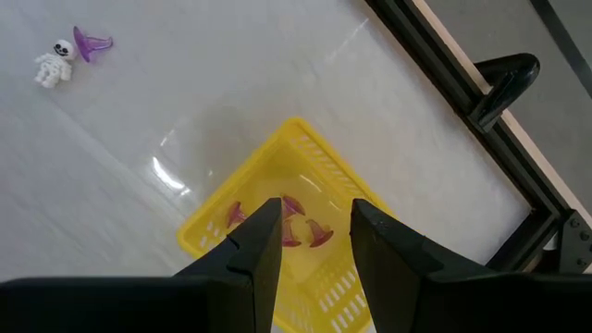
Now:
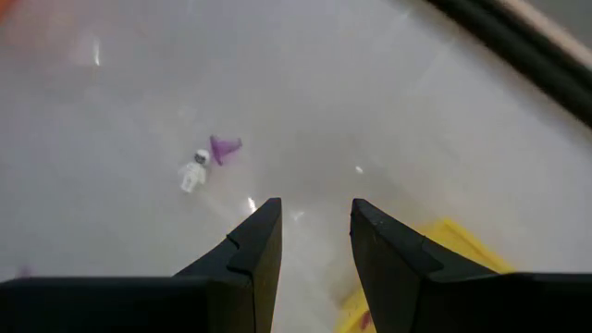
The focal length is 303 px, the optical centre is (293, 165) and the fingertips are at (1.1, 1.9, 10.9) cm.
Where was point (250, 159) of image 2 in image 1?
[122, 60]
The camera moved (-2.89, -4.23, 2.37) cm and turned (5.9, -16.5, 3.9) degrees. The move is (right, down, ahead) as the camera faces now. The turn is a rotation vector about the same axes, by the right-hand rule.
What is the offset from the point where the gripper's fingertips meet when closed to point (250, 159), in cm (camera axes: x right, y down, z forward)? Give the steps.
In image 1: (122, 60)
Lens distortion: small
Without the rotation = (122, 60) rotated by (-5.9, 16.5, -3.9) degrees = (222, 111)
Disparity in y = 111 − 159 = -48 px
Pixels from centre = 111 − 165 = -54 px
Depth = (focal length × move down − pixels from centre × move ahead) ÷ disparity = (303 × (-4.23) − (-54) × 2.37) ÷ (-48) = (-1281.69 − (-127.98)) ÷ (-48) = -1153.71 ÷ (-48) = 24.0 cm
Right of the camera = (x − centre x) × depth ÷ focal length = (250 − 293) × 24.0 ÷ 303 = -3.4 cm
Down from the camera = (y − centre y) × depth ÷ focal length = (159 − 165) × 24.0 ÷ 303 = -0.5 cm
Offset = (right, down, depth) − fingertips = (-3.4, -0.5, 24.0) − (1.1, 1.9, 10.9) = (-4.5, -2.4, 13.1) cm
Between the fingers? no
